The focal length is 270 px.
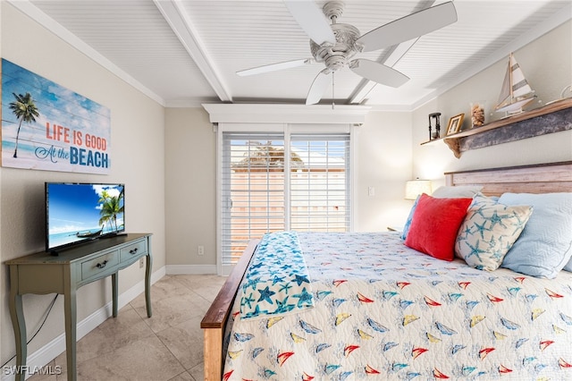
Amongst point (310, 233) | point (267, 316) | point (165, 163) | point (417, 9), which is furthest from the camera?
point (165, 163)

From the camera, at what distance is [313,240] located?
237 cm

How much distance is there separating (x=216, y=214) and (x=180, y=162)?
89 cm

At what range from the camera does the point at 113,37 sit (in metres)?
2.17

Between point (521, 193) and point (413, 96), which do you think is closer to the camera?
point (521, 193)

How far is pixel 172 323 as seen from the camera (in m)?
2.43

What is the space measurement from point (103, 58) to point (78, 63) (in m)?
0.31

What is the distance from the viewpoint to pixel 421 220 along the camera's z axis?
1.98 metres

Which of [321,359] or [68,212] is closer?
[321,359]

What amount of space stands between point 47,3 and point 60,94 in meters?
0.59

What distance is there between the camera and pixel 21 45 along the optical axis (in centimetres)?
174

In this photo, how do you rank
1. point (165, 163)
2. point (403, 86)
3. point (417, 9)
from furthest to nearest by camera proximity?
1. point (165, 163)
2. point (403, 86)
3. point (417, 9)

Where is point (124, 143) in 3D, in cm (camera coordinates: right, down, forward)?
(-174, -51, 286)

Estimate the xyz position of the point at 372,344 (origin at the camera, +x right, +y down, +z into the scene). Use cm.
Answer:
(40, 72, 123)

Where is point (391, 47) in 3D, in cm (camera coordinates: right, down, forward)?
(91, -122, 227)

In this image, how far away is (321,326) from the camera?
4.01 ft

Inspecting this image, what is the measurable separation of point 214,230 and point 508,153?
11.2 feet

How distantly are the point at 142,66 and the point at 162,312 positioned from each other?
97.5 inches

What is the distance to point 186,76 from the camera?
293 cm

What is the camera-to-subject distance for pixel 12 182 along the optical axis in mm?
1702

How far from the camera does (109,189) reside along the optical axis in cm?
236

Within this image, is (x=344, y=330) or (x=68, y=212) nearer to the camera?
(x=344, y=330)

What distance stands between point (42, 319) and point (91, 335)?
20.1 inches
